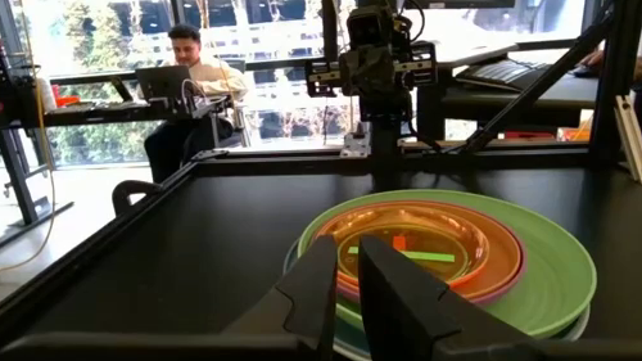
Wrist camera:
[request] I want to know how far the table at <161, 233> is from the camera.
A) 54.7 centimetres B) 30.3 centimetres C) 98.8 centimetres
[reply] A
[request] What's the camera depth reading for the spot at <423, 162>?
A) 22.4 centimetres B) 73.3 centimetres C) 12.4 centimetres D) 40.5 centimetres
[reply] B
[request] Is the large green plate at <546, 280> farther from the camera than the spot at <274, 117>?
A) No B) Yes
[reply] A
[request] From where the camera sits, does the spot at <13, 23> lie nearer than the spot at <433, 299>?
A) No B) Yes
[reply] A
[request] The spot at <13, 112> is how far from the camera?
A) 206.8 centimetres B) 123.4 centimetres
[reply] A
